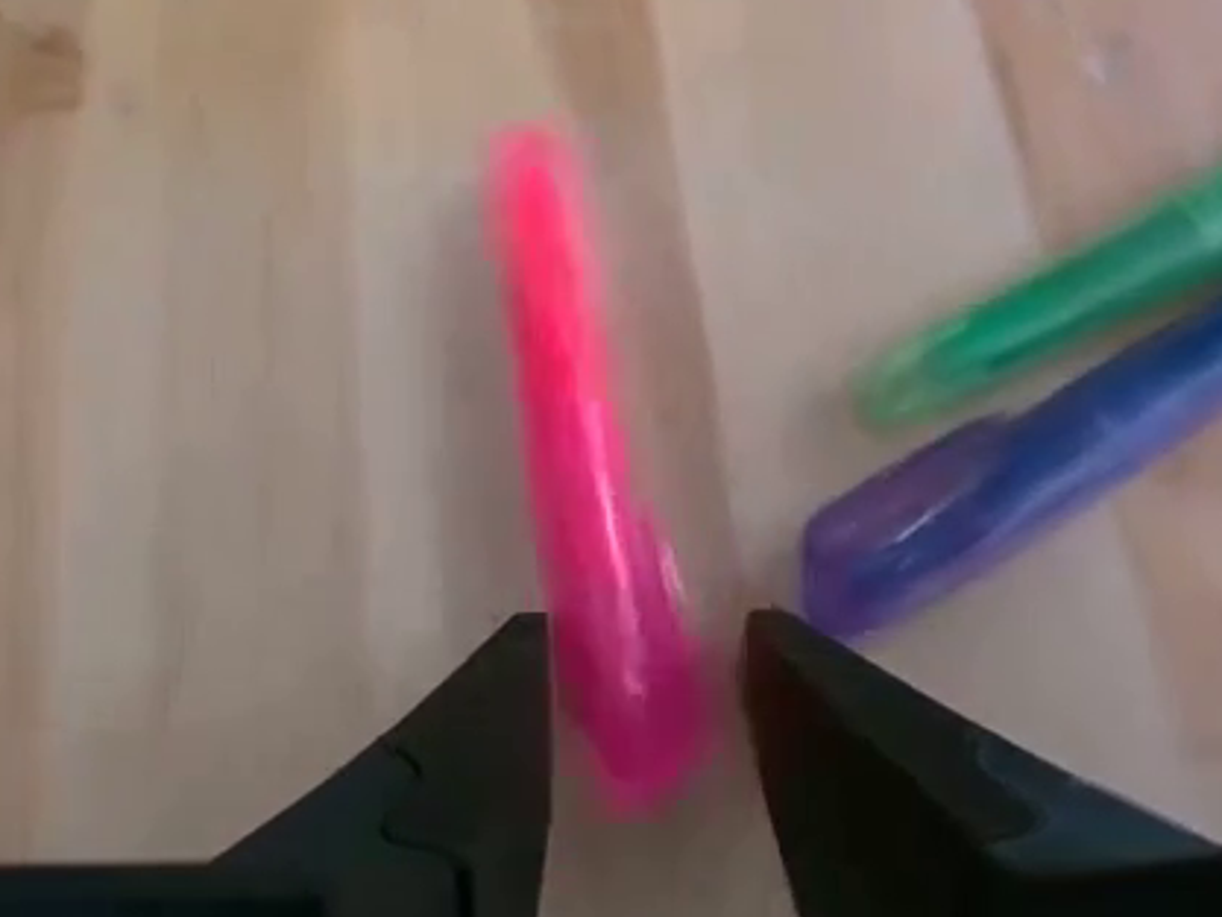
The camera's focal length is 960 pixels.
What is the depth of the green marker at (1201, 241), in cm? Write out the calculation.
Actual span: about 1.2 cm
Endpoints: (1175, 194), (1221, 276)
Apparent span = sqrt((1221 - 1175)^2 + (276 - 194)^2) = 94 px
Distance = focal length * actual span / apparent span = 960 * 1.2 / 94 = 12.3 cm
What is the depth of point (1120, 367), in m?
0.109
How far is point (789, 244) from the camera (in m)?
0.125
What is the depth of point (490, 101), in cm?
13.8
